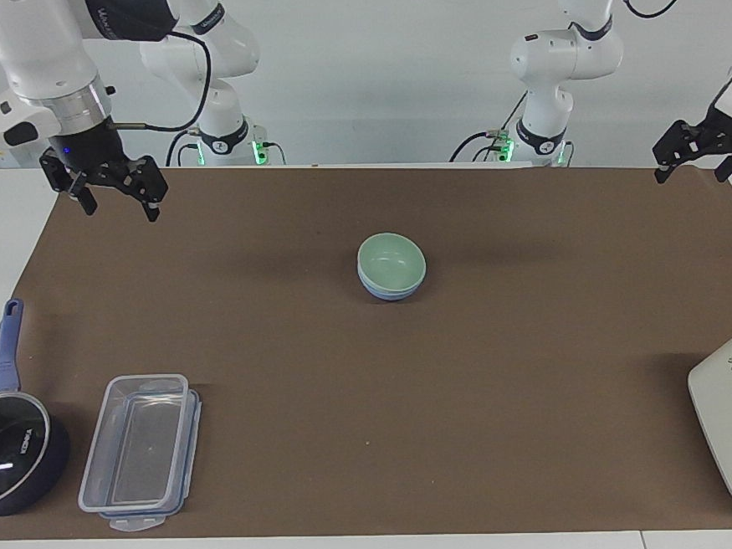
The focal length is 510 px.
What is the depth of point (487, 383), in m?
0.933
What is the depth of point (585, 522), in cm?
79.6
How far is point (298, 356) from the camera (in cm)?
95.7
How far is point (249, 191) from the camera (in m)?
1.202
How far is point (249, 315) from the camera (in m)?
1.002
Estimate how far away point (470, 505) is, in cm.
81.2
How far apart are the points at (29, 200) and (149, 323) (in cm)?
47.0
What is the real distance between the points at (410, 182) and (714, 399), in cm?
74.2
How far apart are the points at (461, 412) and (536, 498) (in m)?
0.177
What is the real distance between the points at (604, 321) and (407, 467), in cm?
48.1
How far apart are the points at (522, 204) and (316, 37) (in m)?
0.900
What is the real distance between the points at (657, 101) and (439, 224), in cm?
125.3
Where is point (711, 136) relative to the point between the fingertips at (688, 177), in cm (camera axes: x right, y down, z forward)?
-2.2, -3.7, -8.8
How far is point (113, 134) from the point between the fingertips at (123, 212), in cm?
14.6
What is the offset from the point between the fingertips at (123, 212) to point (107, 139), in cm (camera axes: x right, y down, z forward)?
4.3, -7.5, -12.2
